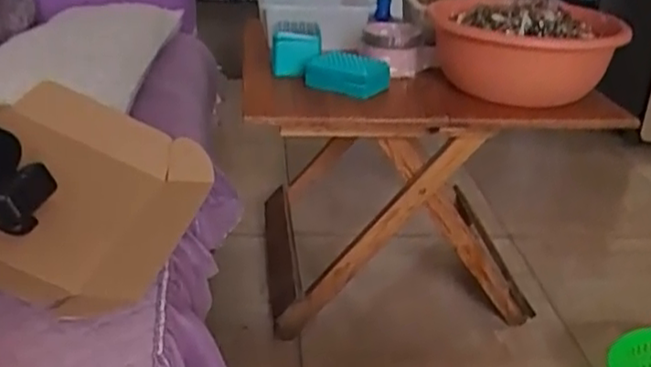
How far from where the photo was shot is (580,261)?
168.7 cm

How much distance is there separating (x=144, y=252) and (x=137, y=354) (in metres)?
0.402

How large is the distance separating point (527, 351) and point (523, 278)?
0.319 m

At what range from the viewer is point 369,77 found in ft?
3.687

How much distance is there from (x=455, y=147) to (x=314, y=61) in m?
0.284

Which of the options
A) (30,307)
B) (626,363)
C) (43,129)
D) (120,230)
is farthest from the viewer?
(626,363)

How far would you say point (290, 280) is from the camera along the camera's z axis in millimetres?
1433

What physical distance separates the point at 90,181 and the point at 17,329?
0.355 metres

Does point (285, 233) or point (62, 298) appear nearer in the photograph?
point (62, 298)

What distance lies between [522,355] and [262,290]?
0.552 metres

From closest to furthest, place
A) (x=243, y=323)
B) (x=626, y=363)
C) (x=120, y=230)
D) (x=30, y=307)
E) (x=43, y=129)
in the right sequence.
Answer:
1. (x=30, y=307)
2. (x=43, y=129)
3. (x=120, y=230)
4. (x=626, y=363)
5. (x=243, y=323)

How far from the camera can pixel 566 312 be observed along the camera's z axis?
1.599 m

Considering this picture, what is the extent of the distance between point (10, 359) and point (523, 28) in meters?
0.833

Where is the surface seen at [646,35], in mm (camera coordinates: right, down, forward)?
(872, -402, 1850)

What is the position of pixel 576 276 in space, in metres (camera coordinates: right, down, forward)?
(0.609, 0.226, 1.655)

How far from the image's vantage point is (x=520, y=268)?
167.5 cm

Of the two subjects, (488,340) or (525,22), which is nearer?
(525,22)

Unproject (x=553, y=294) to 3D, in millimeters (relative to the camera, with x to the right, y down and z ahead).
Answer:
(542, 263, 1623)

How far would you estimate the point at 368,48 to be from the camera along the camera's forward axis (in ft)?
3.759

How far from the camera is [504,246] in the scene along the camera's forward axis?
170.0cm

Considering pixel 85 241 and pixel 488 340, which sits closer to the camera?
pixel 85 241

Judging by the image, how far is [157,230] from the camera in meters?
1.095

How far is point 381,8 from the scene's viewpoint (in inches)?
74.70
